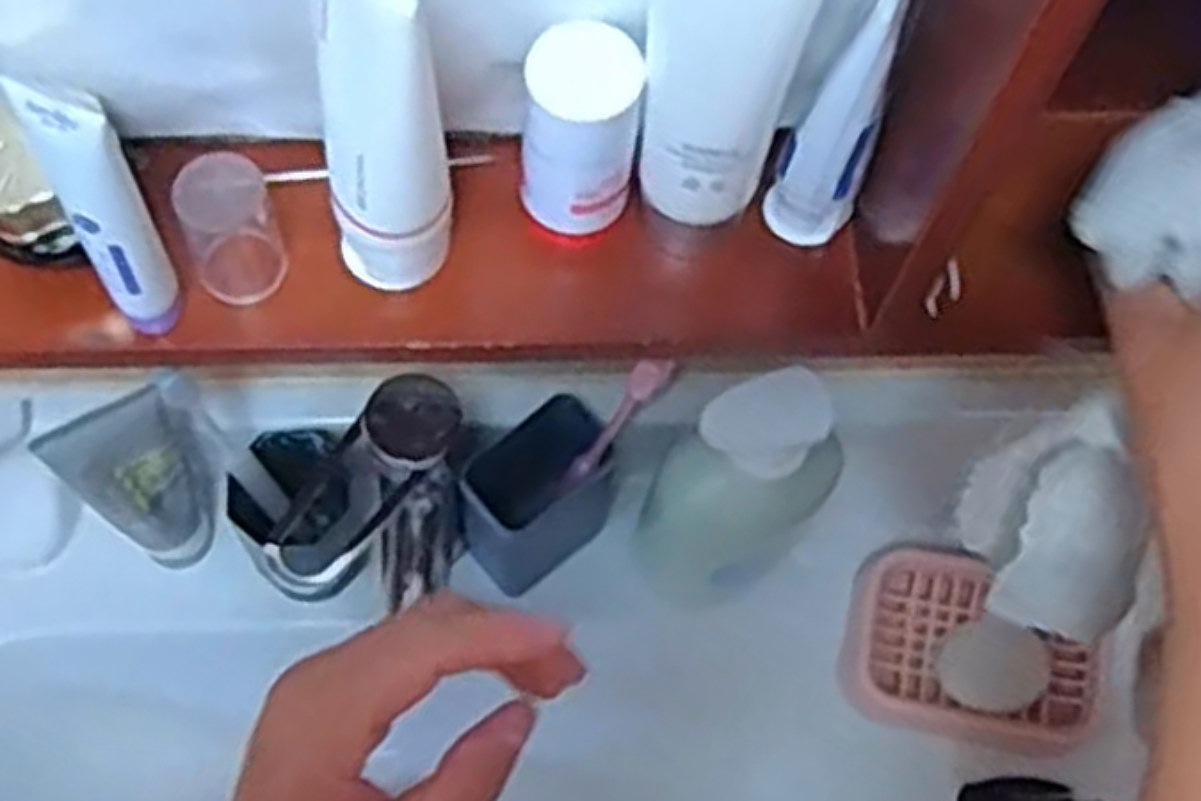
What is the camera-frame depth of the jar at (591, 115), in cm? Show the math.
Edges: (586, 19), (578, 239)
Real size across the view ≈ 7.1 cm
Size in the image = √((586 − 578)² + (239 − 19)²) = 220 px
Focal length ≈ 1370 px
Distance = focal length × real size / size in the image = 1370 × 7.1 / 220 = 44.2 cm
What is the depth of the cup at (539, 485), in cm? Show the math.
Edges: (465, 541), (604, 428)
Real size across the view ≈ 8.9 cm
Size in the image = √((604 − 465)² + (541 − 428)²) = 179 px
Distance = focal length × real size / size in the image = 1370 × 8.9 / 179 = 68.1 cm
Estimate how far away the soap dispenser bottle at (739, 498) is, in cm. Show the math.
Edges: (825, 383), (654, 584)
Real size across the view ≈ 12.2 cm
Size in the image = √((825 − 654)² + (584 − 383)²) = 264 px
Distance = focal length × real size / size in the image = 1370 × 12.2 / 264 = 63.3 cm
